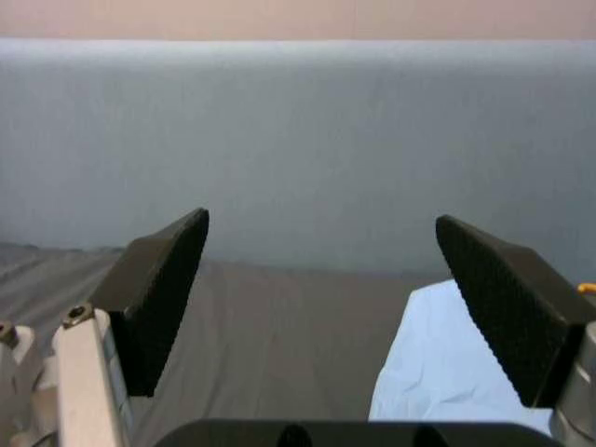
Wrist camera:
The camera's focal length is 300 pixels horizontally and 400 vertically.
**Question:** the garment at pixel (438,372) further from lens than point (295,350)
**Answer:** No.

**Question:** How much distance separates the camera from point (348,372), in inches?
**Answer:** It's roughly 16.2 in from the lens.

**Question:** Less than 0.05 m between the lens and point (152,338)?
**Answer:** No.

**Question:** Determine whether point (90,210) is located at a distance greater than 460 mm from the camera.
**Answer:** Yes.

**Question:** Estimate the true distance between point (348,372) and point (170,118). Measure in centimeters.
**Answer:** Just about 53.3 cm.

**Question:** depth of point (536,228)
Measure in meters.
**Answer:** 0.654 m or so.

